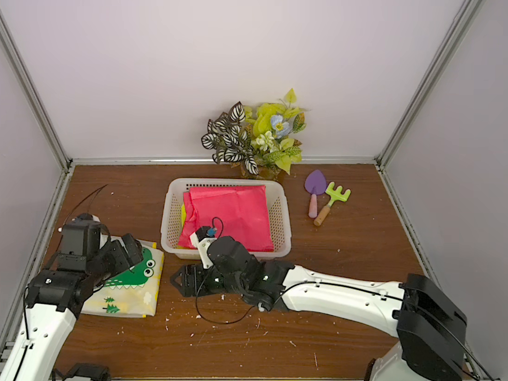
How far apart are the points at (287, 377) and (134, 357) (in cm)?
37.1
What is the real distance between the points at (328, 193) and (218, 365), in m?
0.653
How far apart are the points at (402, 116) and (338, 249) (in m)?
0.504
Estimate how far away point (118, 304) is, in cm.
86.8
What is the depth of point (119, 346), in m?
0.841
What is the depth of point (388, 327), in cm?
45.8
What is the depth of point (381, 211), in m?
1.112
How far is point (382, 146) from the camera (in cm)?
122.6
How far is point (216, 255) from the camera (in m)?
0.611
